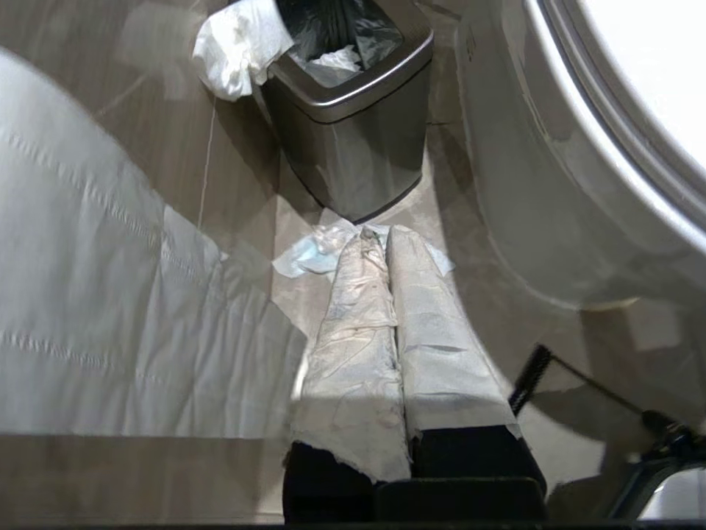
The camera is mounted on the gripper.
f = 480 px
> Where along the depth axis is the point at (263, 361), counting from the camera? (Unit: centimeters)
Roughly 36 centimeters.
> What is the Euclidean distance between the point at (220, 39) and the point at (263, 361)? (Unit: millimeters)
approx 420 millimeters
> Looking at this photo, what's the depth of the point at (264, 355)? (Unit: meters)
Its depth is about 0.36 meters.
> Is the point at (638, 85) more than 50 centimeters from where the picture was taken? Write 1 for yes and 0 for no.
0
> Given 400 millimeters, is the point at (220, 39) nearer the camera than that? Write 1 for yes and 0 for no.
0
